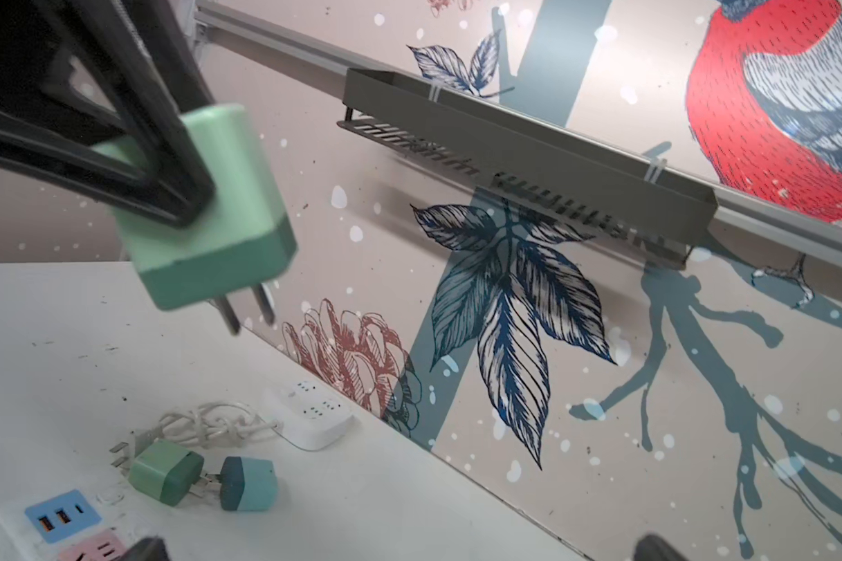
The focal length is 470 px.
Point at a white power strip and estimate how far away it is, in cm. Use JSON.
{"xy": [313, 413], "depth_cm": 54.8}
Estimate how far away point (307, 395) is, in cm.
58.2
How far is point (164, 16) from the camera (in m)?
0.14
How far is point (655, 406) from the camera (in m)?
0.57
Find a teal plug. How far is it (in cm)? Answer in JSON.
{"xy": [248, 476], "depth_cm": 42.2}
